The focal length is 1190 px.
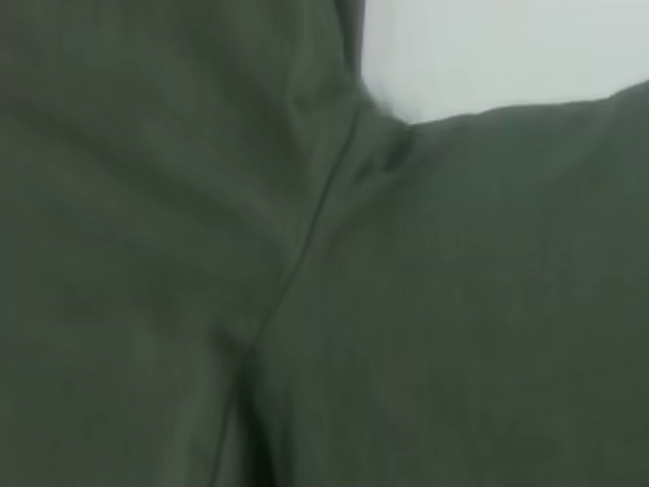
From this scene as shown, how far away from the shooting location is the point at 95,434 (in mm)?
266

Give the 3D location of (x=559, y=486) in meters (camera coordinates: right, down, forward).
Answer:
(0.045, 0.047, 0.227)

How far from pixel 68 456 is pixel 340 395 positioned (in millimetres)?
65

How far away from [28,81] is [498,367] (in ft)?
0.489

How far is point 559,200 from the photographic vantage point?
249 millimetres

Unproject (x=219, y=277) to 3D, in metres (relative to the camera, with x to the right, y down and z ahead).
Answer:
(-0.023, 0.007, 0.264)

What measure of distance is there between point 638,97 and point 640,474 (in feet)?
0.261

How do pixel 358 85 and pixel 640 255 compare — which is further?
pixel 358 85

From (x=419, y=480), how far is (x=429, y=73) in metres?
0.094

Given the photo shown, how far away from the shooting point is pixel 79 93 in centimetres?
30.7

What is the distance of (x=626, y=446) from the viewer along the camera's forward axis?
22.4 cm

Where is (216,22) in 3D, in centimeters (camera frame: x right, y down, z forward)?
(-2.6, -5.3, 29.6)

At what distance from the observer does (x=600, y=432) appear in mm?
227

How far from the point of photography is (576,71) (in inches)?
10.13

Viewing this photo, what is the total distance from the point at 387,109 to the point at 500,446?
0.276 feet

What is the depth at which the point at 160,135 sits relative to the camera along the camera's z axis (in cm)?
29.1

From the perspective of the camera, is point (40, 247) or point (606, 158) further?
point (40, 247)

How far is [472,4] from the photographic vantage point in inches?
10.81

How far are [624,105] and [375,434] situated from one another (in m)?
0.086

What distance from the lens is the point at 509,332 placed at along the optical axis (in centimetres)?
24.3
